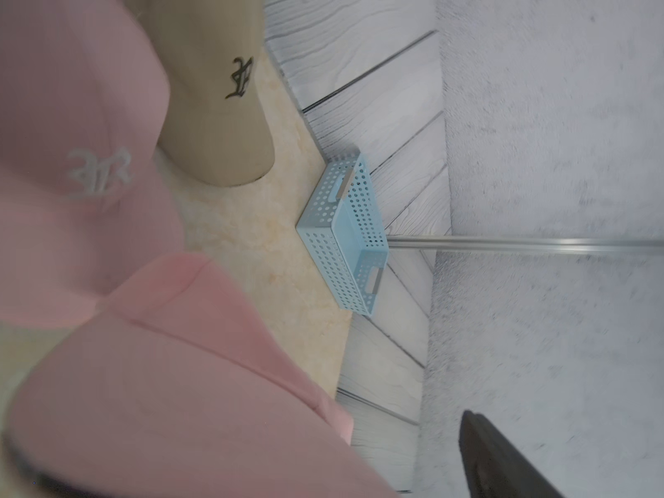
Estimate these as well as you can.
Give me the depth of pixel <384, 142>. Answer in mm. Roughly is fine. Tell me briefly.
Depth: 547 mm.

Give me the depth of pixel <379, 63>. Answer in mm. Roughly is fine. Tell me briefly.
Depth: 432 mm.

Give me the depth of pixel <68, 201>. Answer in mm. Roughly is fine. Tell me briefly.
Depth: 191 mm.

